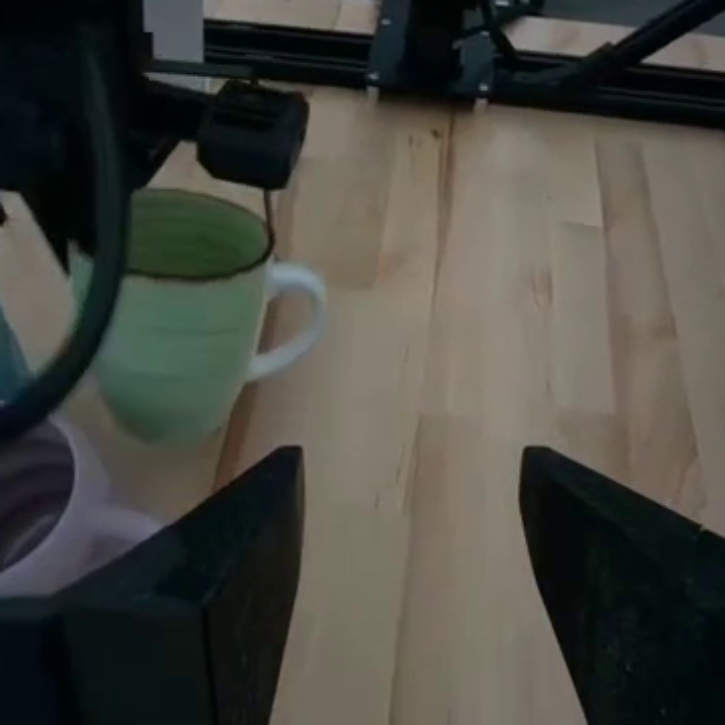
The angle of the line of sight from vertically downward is 36°.
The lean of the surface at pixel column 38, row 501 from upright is 12°.
